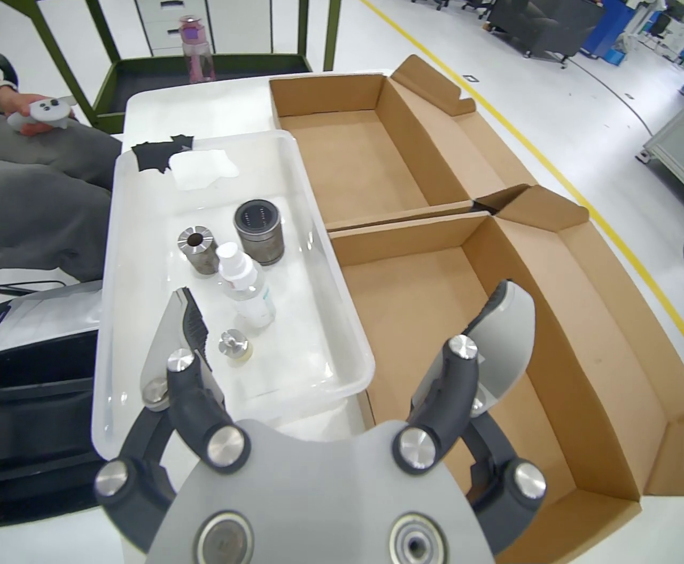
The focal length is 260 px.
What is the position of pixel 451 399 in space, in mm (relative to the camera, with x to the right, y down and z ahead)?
(33, 36, 71)

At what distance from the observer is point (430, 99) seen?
1.675 feet

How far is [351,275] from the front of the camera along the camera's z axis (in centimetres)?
33.1

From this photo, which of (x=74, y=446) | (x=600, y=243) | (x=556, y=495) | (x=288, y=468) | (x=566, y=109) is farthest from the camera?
(x=566, y=109)

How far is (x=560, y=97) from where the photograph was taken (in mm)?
2197

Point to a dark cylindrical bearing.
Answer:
(258,226)

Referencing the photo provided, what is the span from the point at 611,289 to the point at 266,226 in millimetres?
513

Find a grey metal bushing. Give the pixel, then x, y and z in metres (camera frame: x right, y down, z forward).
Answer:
(194, 250), at (-0.153, -0.024, 0.278)

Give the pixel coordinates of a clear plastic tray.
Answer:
(342, 315)

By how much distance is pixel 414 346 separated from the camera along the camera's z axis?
11.67 inches

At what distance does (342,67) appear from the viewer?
1853 millimetres

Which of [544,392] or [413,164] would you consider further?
[413,164]

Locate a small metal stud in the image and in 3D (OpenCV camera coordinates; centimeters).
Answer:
[233,346], at (-9.5, 7.0, 23.9)

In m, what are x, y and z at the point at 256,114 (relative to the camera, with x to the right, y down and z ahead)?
(-0.148, -0.301, 0.476)

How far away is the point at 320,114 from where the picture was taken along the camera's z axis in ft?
1.582

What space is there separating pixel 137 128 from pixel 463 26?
4019 millimetres

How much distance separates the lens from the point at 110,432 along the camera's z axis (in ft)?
0.521

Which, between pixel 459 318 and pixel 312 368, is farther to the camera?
pixel 459 318

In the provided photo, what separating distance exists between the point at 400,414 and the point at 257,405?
14.8cm

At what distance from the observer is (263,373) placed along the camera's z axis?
0.274 m

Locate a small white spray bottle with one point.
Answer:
(245, 284)

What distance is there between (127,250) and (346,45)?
2626 millimetres

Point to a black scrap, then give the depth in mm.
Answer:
(154, 152), 279 mm
